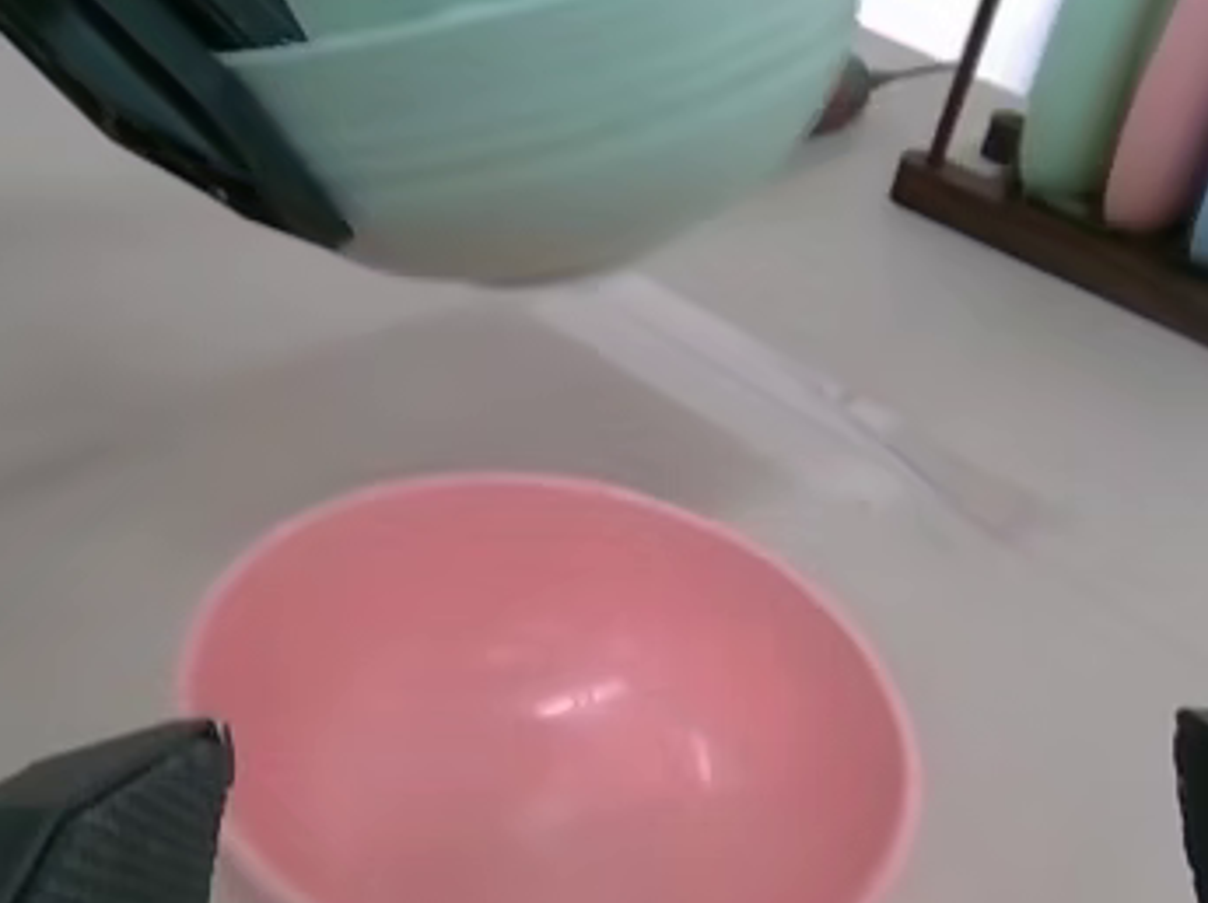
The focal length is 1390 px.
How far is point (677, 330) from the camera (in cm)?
46.6
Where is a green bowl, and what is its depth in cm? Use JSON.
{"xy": [554, 68], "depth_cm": 23.7}
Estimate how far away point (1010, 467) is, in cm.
43.9
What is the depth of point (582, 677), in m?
0.310
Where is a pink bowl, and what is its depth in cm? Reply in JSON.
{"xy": [572, 806], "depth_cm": 28.5}
